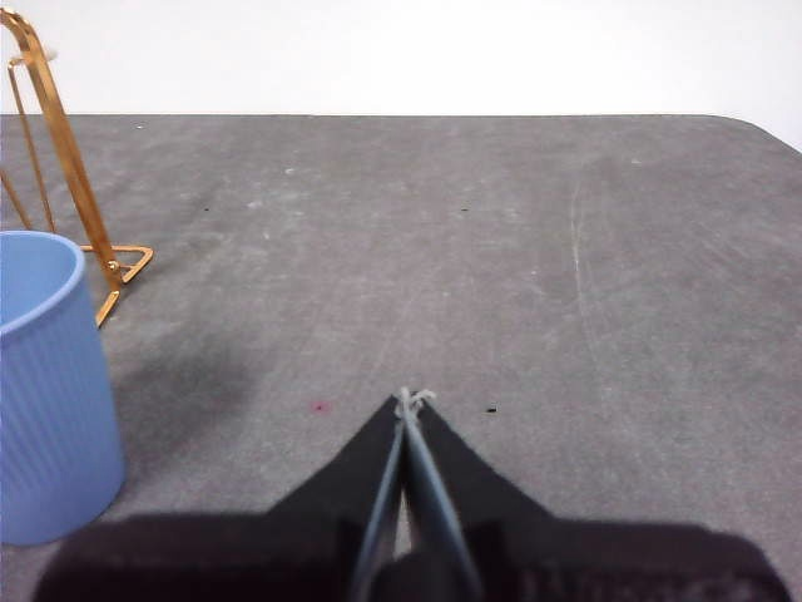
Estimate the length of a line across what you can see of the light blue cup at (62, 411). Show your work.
Physical size ≈ 12.2 cm
Endpoints: (62, 237), (62, 536)
Apparent size = 536 - 237 = 299 px
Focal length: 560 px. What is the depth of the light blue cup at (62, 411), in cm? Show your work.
Depth = focal length · physical size / apparent size = 560 · 12.2 / 299 = 22.8 cm
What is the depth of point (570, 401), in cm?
29.6
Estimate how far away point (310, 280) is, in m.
0.39
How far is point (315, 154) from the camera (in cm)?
59.6
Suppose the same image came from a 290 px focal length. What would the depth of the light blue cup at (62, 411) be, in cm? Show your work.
Depth = focal length · physical size / apparent size = 290 · 12.2 / 299 = 11.8 cm
